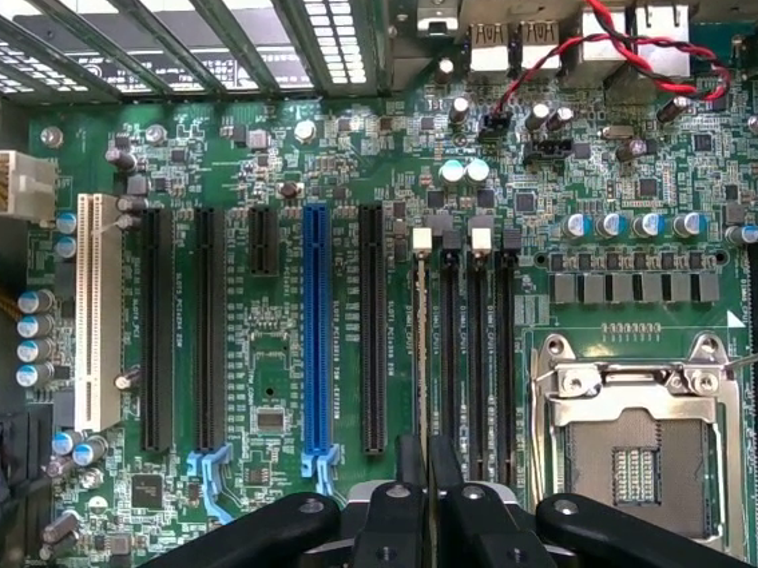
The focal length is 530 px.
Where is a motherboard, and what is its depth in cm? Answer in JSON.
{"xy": [293, 284], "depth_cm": 20.2}
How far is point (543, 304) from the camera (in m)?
0.20
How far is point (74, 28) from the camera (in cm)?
14.8
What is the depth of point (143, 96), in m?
0.20
